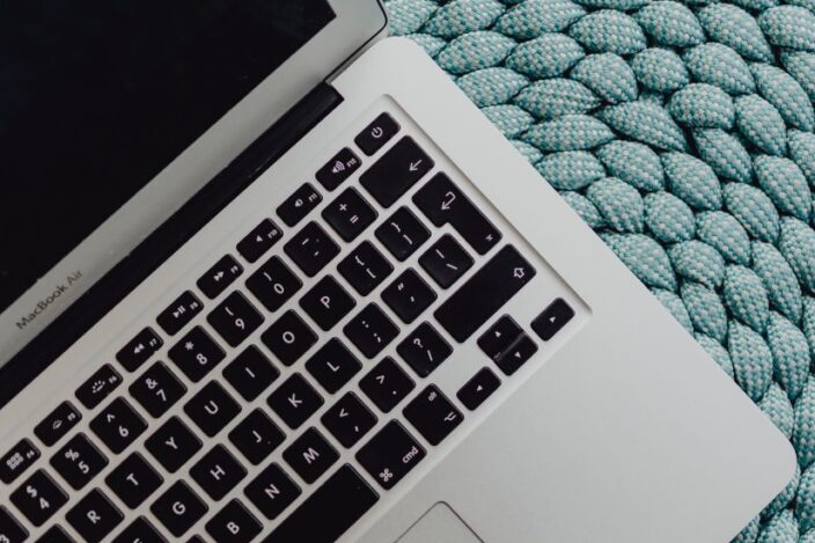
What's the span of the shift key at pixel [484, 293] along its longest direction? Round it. 0.04 m
